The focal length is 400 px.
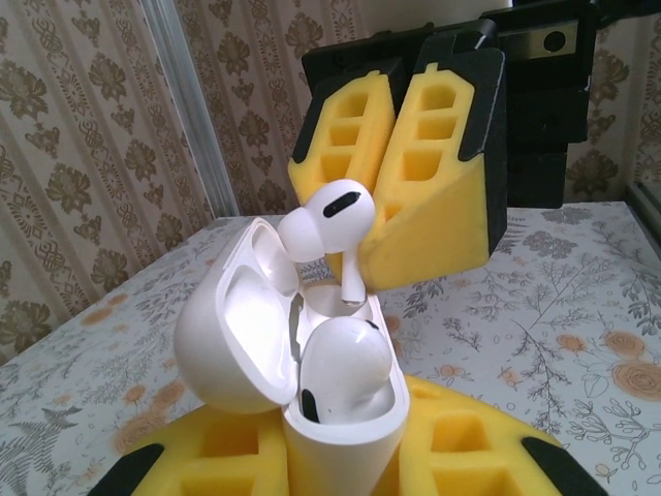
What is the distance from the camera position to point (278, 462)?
0.188 ft

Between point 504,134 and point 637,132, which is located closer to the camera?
point 504,134

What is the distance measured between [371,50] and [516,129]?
0.058 m

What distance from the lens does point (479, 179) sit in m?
0.096

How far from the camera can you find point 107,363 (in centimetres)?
44.4

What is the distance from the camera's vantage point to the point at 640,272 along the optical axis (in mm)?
402

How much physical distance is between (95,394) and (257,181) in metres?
0.517

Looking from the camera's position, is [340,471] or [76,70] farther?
[76,70]

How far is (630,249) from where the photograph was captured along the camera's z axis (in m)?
0.442

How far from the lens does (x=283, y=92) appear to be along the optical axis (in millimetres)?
713

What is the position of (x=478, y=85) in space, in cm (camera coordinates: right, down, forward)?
(3.8, -4.3, 10.5)

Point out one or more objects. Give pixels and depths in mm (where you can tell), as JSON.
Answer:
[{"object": "lid", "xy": [228, 321]}, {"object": "open charging case", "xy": [346, 445], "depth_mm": 56}]

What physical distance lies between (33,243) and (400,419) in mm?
623

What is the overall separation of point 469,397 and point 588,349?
316 mm

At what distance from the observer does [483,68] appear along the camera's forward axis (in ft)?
0.353

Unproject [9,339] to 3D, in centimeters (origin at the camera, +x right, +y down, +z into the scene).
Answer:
(-40.8, 11.4, 50.1)

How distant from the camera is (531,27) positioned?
0.415 ft

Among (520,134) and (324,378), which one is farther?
(520,134)
